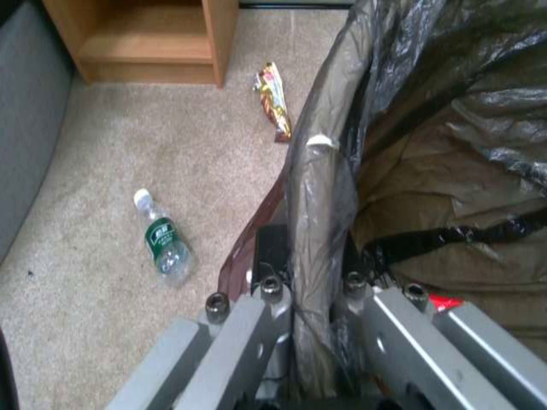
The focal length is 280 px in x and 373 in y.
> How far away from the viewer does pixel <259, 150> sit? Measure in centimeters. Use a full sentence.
The camera is separated from pixel <259, 150> by 68.3 cm.
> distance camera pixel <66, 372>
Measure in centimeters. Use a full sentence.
The photo places pixel <66, 372> at a depth of 49.9 cm.
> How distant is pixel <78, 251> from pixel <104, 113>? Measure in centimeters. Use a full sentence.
From pixel <104, 113> to pixel <78, 251> it is 31.6 cm.
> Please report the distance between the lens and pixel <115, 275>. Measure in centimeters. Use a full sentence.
Pixel <115, 275> is at a depth of 57.4 cm.
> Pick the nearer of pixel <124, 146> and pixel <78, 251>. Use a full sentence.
Of pixel <124, 146> and pixel <78, 251>, nearest the camera position is pixel <78, 251>.
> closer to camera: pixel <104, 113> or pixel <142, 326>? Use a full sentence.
When pixel <104, 113> and pixel <142, 326> are compared by distance to the camera, the closer is pixel <142, 326>.
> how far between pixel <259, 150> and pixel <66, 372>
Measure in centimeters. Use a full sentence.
Measured in 3D, the distance from pixel <259, 150> to pixel <66, 372> is 50.2 cm.
